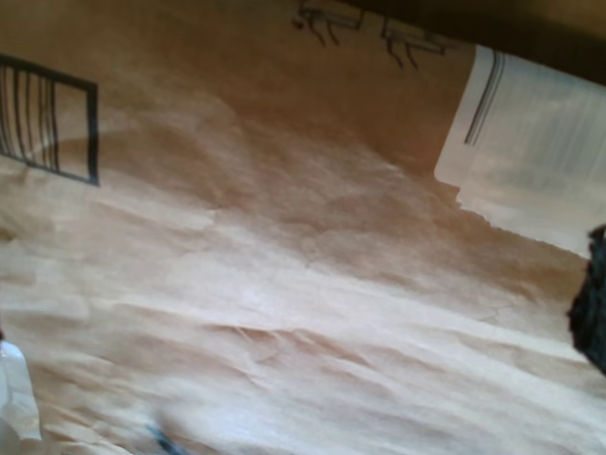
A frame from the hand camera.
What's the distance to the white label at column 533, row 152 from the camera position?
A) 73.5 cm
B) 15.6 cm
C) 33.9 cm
B
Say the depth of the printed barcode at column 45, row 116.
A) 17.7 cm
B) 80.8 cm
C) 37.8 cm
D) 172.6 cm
A
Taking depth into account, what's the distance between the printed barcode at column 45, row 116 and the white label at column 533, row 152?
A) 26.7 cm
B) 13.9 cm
B
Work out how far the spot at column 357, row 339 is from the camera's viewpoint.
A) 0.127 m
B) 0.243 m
B
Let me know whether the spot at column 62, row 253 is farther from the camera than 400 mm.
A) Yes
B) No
B
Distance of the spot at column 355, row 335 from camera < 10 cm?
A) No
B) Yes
A
